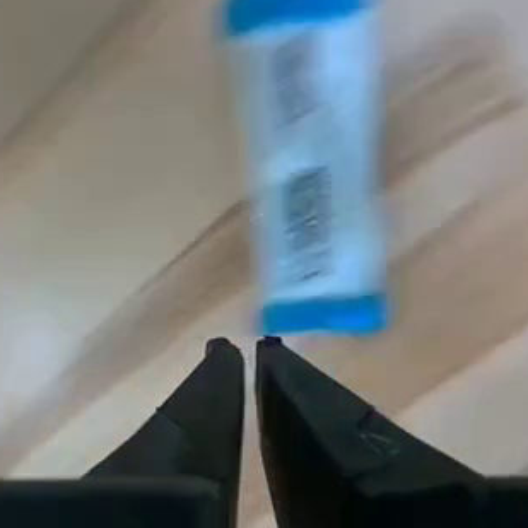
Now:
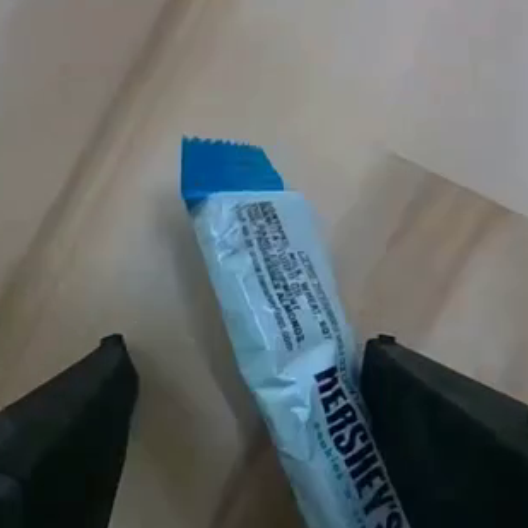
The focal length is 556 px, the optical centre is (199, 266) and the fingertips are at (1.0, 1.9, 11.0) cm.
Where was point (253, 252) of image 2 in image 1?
[280, 86]
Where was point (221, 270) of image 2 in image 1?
[254, 97]
